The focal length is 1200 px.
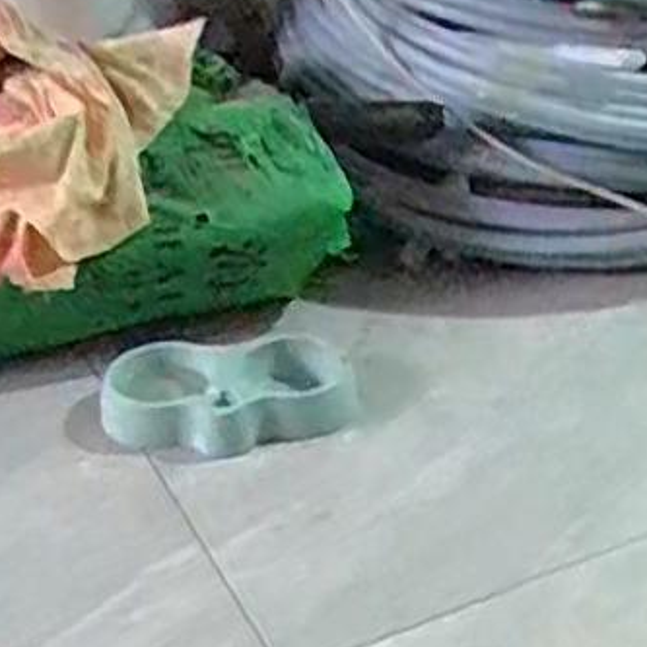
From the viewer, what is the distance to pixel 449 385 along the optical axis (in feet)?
4.966

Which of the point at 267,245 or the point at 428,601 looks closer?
the point at 428,601

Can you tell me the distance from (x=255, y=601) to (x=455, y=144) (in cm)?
87.8

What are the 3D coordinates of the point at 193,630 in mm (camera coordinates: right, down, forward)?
(-124, 293, 1130)

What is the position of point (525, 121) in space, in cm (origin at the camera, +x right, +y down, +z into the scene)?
(30.3, -30.2, 180.7)

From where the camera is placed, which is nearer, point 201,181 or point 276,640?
point 276,640

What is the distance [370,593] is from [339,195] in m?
0.678

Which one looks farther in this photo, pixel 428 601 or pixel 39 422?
pixel 39 422

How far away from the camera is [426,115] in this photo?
1784 millimetres

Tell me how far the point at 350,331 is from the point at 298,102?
0.373 meters

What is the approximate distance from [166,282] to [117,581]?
468 mm

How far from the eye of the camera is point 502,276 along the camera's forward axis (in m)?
1.801

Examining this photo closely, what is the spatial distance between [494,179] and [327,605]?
0.872 meters

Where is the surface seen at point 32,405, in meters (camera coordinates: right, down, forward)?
(-0.355, 0.100, 1.456)

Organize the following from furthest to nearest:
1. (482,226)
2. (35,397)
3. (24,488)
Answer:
(482,226), (35,397), (24,488)

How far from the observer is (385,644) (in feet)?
3.693

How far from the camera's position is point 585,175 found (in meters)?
1.832

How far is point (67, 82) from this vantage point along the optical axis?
1.540m

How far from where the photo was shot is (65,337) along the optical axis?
4.971 ft

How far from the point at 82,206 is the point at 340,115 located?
0.440 meters

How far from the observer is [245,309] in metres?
1.652

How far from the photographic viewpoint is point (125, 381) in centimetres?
142.4

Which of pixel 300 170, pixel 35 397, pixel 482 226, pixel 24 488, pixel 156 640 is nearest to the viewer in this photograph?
pixel 156 640
